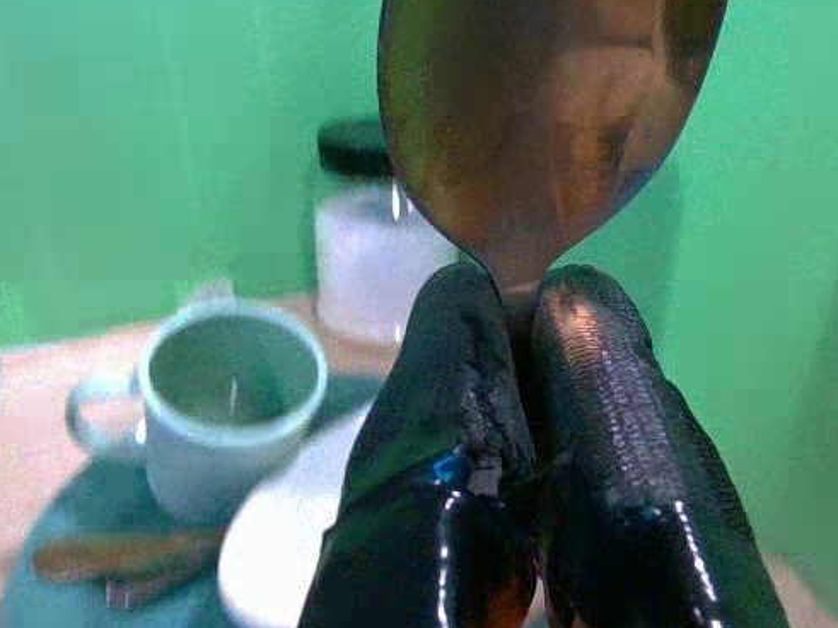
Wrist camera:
Question: In this picture, how far from the camera is the teal mug located at 231,376?
Answer: Approximately 12.7 inches.

Question: What's the grasp width for the teal mug located at 231,376?
Answer: Approximately 3.4 inches.

